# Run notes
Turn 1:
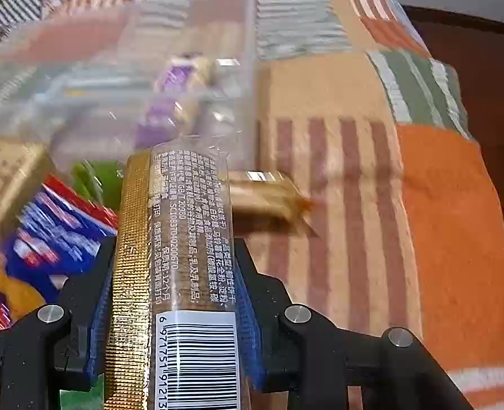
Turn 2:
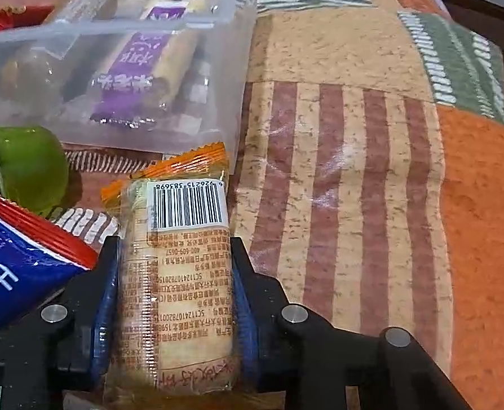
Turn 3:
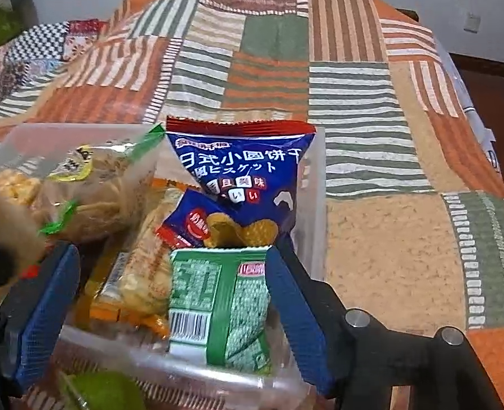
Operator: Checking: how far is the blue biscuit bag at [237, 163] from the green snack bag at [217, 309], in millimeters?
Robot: Around 75 mm
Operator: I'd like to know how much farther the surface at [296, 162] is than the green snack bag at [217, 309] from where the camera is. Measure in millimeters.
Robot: Around 34 mm
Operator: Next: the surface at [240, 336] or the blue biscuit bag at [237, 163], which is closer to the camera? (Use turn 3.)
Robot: The surface at [240, 336]
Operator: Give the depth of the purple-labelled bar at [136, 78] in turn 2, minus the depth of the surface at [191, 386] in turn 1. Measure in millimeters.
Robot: 42 mm
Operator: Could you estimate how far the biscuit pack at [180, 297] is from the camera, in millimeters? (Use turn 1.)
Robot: Around 88 mm
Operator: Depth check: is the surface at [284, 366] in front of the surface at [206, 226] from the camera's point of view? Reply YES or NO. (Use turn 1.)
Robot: YES
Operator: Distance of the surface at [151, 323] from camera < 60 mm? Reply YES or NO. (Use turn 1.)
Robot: NO
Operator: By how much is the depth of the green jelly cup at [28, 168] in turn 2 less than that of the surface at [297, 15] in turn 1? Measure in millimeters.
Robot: 347 mm
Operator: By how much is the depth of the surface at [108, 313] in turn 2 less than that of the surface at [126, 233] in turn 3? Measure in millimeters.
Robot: 132 mm
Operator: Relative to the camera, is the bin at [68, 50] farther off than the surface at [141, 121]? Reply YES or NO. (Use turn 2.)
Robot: NO
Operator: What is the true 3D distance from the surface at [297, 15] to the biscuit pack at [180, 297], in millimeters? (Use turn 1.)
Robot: Around 502 mm
